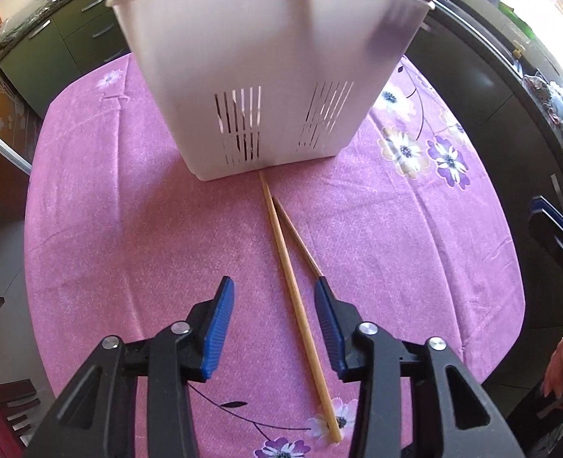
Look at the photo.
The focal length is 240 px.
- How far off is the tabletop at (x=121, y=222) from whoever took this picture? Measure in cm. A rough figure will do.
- Estimated at 17cm.
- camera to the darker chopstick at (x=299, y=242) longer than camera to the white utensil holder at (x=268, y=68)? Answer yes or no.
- yes
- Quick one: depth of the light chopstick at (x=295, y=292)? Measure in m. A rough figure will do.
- The light chopstick at (x=295, y=292) sits about 0.17m away.
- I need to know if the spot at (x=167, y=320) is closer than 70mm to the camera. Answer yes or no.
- no
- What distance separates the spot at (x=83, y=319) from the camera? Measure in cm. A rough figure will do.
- Depth: 14cm.
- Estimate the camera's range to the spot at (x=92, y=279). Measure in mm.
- Approximately 155mm.
